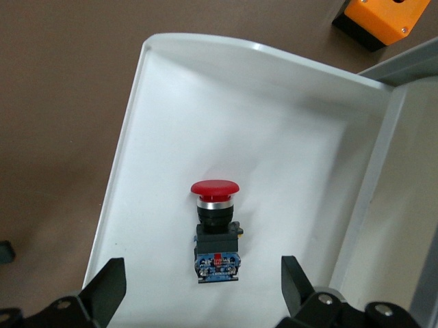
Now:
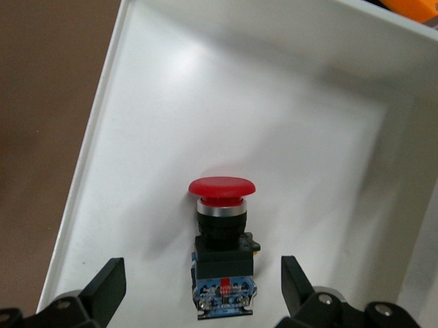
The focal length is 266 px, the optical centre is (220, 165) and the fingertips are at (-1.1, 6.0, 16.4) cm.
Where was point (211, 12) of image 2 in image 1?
[206, 58]
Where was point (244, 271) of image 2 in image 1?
[231, 249]
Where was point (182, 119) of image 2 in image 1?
[186, 137]
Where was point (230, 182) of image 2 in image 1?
[221, 184]
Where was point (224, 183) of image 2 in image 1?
[216, 185]
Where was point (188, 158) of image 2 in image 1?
[190, 166]
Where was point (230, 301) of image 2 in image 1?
[221, 270]
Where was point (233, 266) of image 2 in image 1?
[223, 245]
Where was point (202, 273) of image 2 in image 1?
[201, 250]
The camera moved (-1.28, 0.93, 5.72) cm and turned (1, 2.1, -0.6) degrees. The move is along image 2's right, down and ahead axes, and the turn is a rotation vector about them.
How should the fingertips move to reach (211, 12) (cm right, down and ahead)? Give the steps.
In image 1: (206, 58)
Lens distortion: small
With the camera's turn undone = (206, 58) rotated by (-1, -2.1, 0.6) degrees = (197, 63)
Parallax in y = 63 - 12 = 51 px
Pixels from centre = 63 - 165 = -102 px
Depth = (focal length × move down - pixels from centre × move ahead) / parallax = (266 × 0.93 - (-102) × 5.72) / 51 = (247.38 - (-583.44)) / 51 = 830.82 / 51 = 16.3 cm
Right of the camera = (x - centre x) × depth / focal length = (211 - 220) × 16.3 / 266 = -0.6 cm
Down from the camera = (y - centre y) × depth / focal length = (12 - 165) × 16.3 / 266 = -9.4 cm
Offset = (right, down, depth) - fingertips = (-0.6, -9.4, 16.3) - (-1.1, 6.0, 16.4) = (0.5, -15.4, -0.1) cm
Between the fingers? no
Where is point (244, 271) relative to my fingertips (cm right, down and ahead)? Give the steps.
In image 1: (231, 249)
Lens distortion: small
With the camera's turn undone = (231, 249) rotated by (-1, -2.1, 0.6) degrees = (220, 254)
Parallax in x = 220 - 244 = -24 px
Pixels from centre = 220 - 220 = 0 px
Depth = (focal length × move right - pixels from centre × move ahead) / parallax = (266 × (-1.28) - 0 × 5.72) / (-24) = (-340.48 - 0) / (-24) = -340.48 / (-24) = 14.2 cm
Right of the camera = (x - centre x) × depth / focal length = (244 - 220) × 14.2 / 266 = 1.3 cm
Down from the camera = (y - centre y) × depth / focal length = (271 - 165) × 14.2 / 266 = 5.7 cm
Offset = (right, down, depth) - fingertips = (1.3, 5.7, 14.2) - (-1.1, 6.0, 16.4) = (2.4, -0.3, -2.2) cm
Between the fingers? maybe
